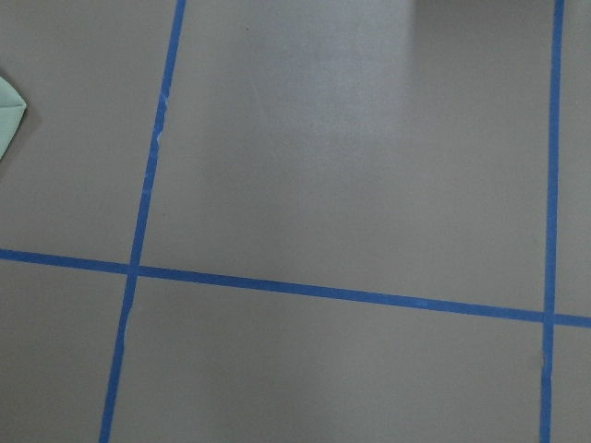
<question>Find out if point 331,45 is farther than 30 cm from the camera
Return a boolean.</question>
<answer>True</answer>
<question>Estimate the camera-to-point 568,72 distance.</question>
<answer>44.3 cm</answer>
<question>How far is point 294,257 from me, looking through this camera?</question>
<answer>41.7 cm</answer>
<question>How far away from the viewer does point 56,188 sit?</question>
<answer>42.9 cm</answer>
